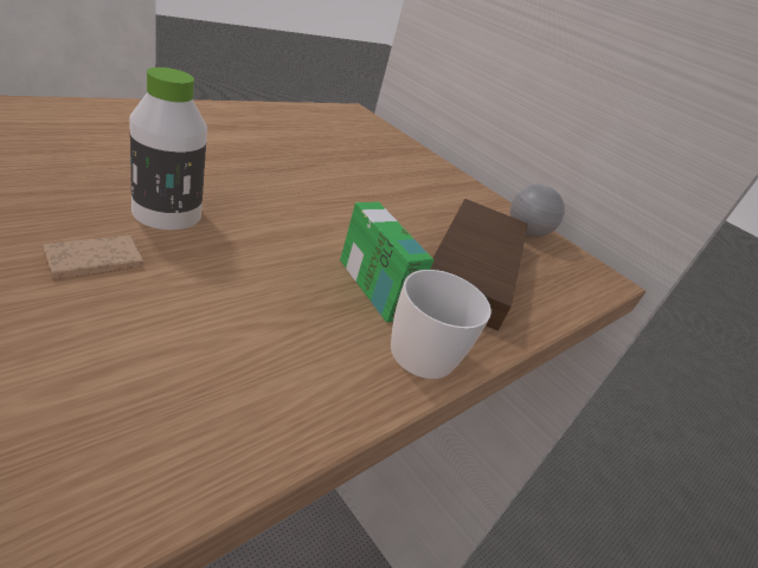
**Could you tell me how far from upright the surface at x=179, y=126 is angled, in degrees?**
~31°.

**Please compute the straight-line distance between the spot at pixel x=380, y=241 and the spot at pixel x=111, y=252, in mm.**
~183 millimetres.

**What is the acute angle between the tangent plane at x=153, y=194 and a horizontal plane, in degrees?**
~90°.

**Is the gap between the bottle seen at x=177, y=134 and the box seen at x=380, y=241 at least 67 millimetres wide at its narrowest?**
Yes.

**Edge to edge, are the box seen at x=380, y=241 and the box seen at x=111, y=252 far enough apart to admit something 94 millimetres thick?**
Yes.

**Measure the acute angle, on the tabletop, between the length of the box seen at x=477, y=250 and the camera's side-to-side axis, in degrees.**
~71°.

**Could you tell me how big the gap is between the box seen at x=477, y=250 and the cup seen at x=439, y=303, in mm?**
~34 millimetres.

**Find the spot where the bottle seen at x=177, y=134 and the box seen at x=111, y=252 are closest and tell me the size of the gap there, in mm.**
~25 millimetres.

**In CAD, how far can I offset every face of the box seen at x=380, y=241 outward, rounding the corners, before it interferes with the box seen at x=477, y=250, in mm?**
~21 millimetres.

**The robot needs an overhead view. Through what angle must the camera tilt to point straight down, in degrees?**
~56°.

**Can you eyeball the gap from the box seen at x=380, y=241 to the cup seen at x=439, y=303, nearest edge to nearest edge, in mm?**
~5 millimetres.

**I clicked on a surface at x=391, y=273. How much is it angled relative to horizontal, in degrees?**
~90°.

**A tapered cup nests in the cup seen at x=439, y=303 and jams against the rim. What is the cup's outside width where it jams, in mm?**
~56 millimetres.

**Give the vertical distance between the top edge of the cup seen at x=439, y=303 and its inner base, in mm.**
~49 millimetres.

